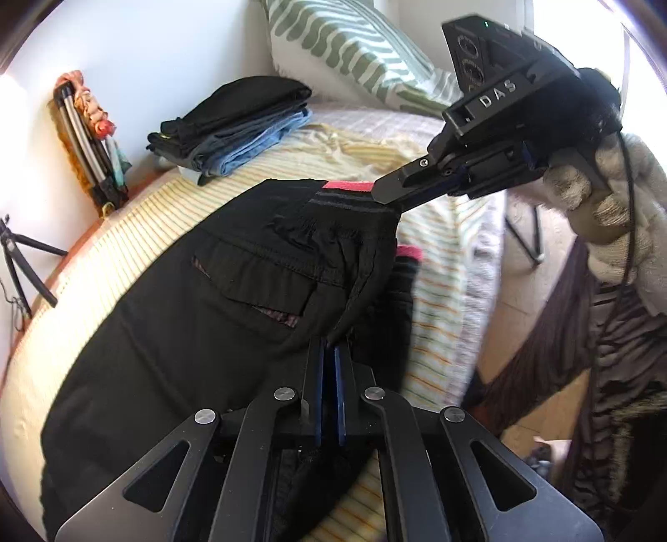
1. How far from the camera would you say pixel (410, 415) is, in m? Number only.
0.063
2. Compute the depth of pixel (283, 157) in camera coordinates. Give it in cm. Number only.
34.5
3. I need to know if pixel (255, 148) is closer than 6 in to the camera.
No.
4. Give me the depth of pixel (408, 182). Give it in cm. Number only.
14.3
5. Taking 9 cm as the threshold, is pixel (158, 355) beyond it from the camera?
Yes.
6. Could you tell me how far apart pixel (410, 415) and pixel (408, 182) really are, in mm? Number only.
128
